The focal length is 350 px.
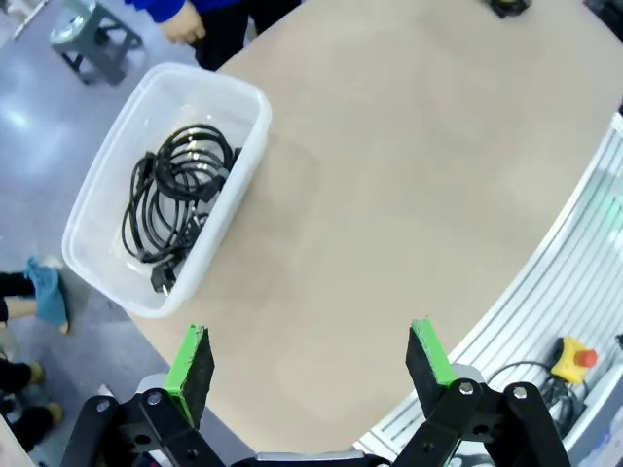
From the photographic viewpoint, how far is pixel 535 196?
50.0cm

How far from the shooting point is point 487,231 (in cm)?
49.9

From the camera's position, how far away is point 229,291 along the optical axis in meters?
0.515

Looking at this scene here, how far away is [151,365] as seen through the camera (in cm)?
140.5

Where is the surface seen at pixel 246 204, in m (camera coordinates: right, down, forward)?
(-0.097, -0.053, 0.528)

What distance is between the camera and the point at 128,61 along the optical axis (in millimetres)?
1614

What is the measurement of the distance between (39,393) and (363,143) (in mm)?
2123

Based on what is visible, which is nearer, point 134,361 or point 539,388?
point 539,388

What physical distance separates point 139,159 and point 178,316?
259 millimetres

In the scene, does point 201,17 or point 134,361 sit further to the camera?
point 134,361

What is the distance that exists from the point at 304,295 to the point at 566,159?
517 millimetres

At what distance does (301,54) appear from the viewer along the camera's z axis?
0.554 m

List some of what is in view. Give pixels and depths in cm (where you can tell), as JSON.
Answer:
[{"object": "beige worktop", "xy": [389, 195], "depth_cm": 51.6}, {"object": "stored black cables", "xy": [180, 195]}]

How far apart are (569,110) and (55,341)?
2.205m

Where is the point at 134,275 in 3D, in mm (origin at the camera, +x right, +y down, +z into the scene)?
(-277, 57, 508)

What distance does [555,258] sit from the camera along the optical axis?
626 mm

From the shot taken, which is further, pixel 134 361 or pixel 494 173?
pixel 134 361

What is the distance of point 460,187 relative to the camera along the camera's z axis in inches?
20.07
